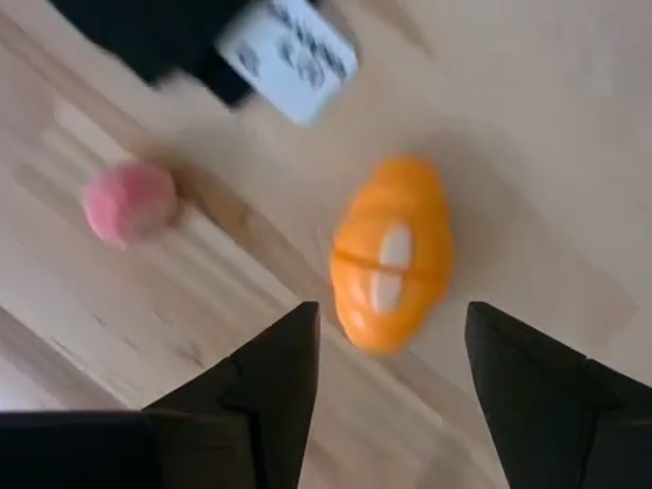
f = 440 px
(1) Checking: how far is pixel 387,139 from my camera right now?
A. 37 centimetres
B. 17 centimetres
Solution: B
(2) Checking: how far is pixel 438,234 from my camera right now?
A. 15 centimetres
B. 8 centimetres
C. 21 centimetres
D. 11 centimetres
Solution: A
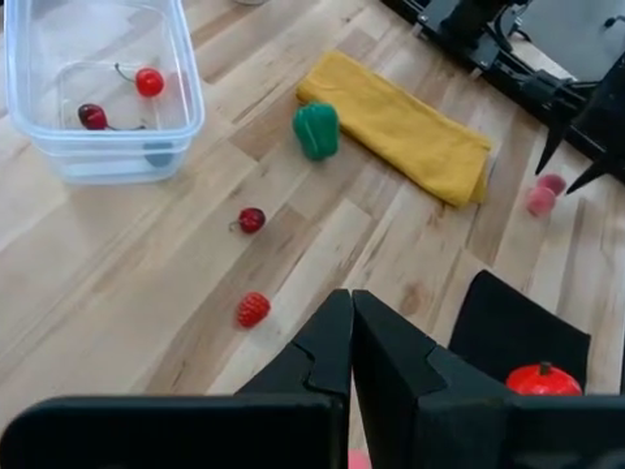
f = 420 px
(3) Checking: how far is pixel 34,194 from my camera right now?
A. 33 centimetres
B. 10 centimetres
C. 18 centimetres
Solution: A
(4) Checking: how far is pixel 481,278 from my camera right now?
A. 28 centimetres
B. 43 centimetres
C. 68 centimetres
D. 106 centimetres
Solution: B
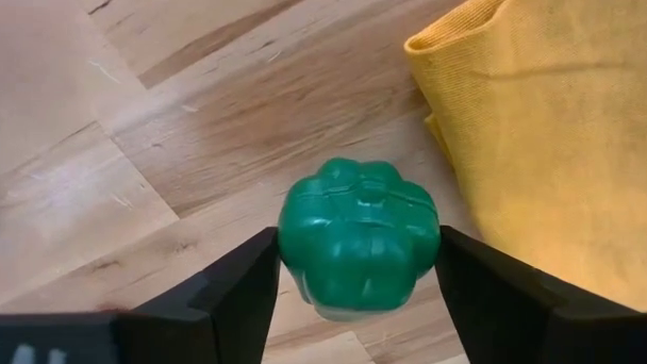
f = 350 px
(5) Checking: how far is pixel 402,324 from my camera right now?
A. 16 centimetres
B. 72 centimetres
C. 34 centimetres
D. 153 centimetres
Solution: A
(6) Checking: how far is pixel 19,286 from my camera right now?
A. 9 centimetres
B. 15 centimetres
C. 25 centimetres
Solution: B
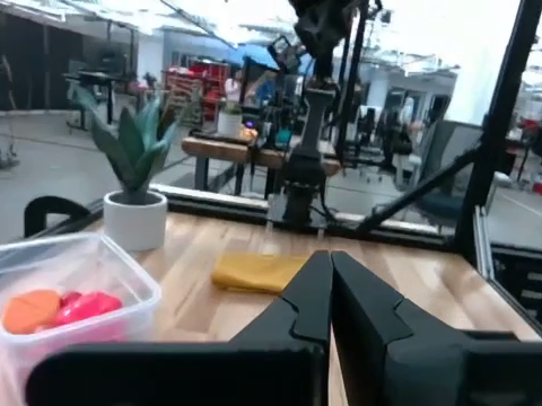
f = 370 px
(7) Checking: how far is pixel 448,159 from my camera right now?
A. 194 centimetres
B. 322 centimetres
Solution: B
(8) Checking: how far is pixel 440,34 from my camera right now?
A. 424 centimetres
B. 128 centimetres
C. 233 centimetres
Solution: A
